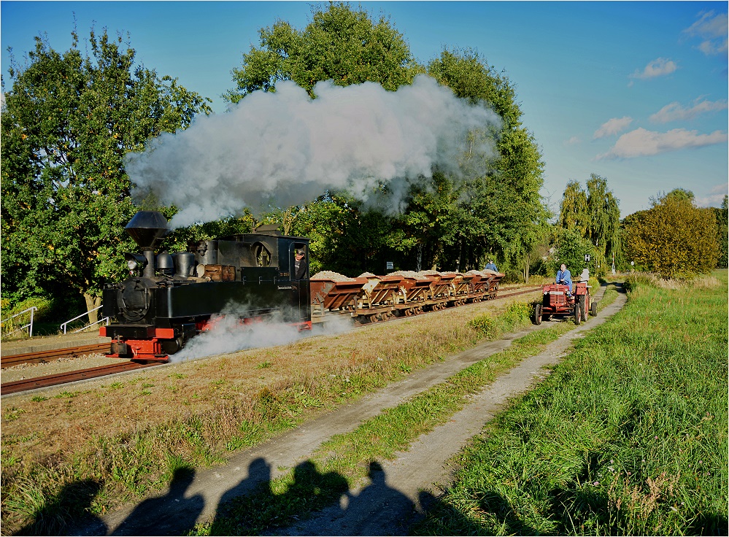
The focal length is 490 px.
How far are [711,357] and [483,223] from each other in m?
23.5

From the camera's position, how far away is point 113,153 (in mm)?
16859

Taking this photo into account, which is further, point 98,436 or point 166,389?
point 166,389

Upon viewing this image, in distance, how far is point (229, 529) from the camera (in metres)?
4.62

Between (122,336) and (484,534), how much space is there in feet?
32.4

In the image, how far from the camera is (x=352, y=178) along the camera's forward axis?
18.1m

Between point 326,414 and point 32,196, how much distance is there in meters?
13.8

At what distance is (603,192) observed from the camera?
5625 centimetres

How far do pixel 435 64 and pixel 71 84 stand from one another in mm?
23058

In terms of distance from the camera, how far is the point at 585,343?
13.5 meters

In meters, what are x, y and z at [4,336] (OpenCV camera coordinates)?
(-11.85, 2.25, 16.16)

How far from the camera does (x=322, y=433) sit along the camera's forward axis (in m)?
7.10

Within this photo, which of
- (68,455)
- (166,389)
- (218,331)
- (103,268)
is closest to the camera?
(68,455)

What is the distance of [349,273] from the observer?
32844 millimetres

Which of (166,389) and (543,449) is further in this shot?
(166,389)

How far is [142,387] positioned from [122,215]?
939 centimetres

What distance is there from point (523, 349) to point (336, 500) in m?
9.28

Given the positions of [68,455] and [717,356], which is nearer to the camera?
[68,455]

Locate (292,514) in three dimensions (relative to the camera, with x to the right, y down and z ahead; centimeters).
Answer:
(-73, 248, 493)

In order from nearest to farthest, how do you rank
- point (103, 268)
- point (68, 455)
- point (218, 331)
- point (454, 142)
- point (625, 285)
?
point (68, 455) → point (218, 331) → point (103, 268) → point (454, 142) → point (625, 285)

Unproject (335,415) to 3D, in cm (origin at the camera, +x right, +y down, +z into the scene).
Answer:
(-47, 239, 796)

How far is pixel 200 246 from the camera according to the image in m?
12.8

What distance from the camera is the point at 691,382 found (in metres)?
7.84
